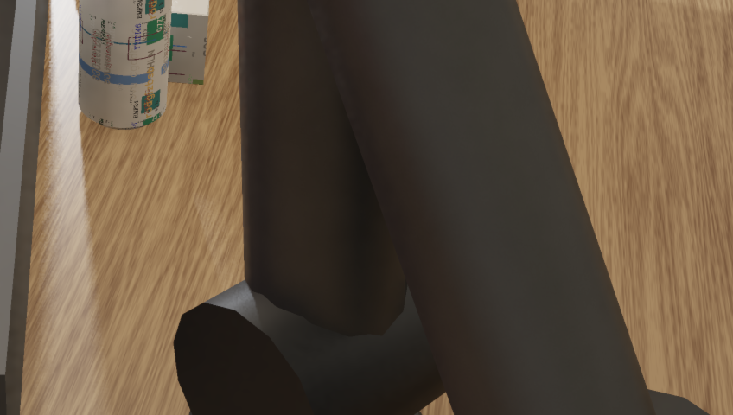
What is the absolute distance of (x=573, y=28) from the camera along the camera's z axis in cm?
122.9

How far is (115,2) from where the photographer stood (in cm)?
94.5

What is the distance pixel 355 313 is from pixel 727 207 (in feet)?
1.581

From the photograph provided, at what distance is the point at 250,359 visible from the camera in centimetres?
66.1

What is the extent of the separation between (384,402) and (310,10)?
0.701 ft

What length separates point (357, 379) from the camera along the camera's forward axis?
66.0 cm

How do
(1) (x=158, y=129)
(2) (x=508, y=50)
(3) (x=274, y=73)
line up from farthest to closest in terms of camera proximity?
(1) (x=158, y=129)
(3) (x=274, y=73)
(2) (x=508, y=50)

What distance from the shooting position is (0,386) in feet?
2.147

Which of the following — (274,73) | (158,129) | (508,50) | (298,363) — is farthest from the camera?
(158,129)

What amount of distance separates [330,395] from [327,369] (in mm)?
12

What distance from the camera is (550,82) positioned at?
115.2 cm

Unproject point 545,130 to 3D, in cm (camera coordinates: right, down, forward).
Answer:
(7.2, -3.1, 55.1)

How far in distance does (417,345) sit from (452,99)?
0.189m

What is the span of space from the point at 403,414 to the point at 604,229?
350 millimetres

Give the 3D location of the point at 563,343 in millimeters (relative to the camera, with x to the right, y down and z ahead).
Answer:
(78, 54, 547)

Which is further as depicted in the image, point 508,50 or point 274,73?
point 274,73

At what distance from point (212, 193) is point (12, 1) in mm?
290

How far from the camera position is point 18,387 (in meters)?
0.771

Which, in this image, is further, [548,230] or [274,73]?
[274,73]

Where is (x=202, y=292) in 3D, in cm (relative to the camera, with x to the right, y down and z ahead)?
(-10.6, 5.5, 89.1)

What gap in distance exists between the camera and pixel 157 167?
38.92 inches

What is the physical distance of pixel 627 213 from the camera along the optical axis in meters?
1.021

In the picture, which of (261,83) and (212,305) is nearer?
(261,83)
